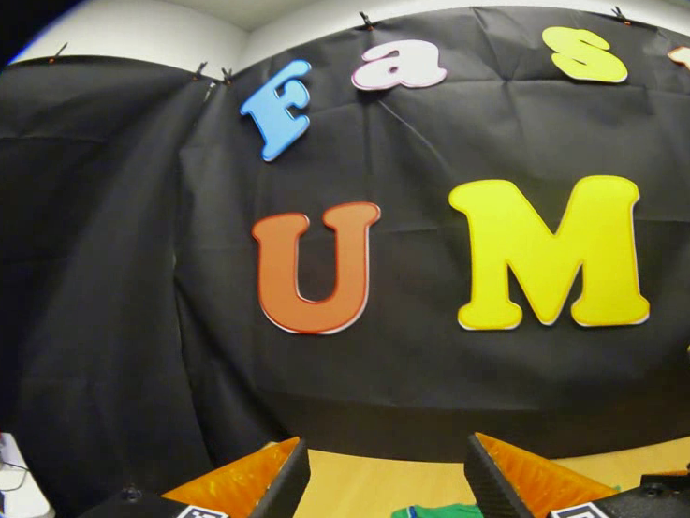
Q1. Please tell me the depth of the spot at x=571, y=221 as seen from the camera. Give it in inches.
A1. Somewhere near 16.6 in.

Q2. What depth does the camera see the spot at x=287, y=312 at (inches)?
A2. Maybe 23.7 in.

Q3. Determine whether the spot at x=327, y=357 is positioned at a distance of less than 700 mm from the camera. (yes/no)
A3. Yes

